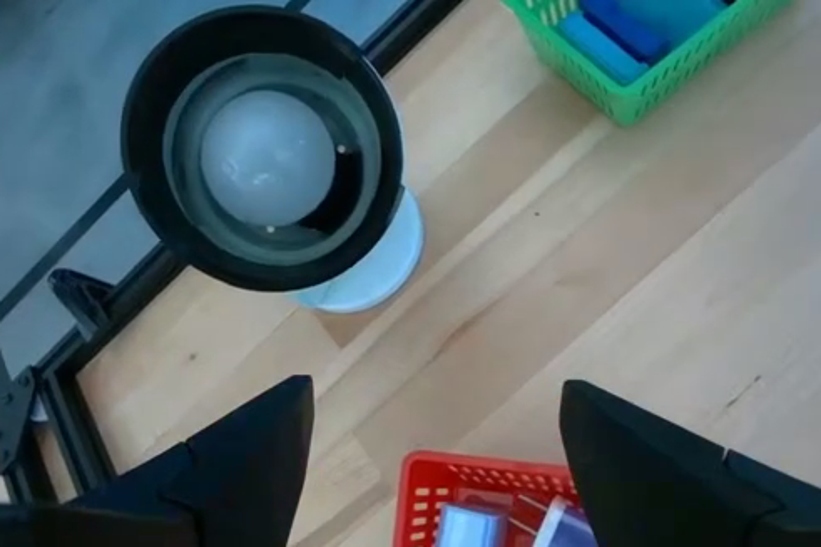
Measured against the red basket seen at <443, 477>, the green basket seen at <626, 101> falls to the right in the image.
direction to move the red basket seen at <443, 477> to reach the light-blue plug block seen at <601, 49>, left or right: right
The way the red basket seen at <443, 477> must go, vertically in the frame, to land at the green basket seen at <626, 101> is up.
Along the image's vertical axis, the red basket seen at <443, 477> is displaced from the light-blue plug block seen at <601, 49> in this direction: down.
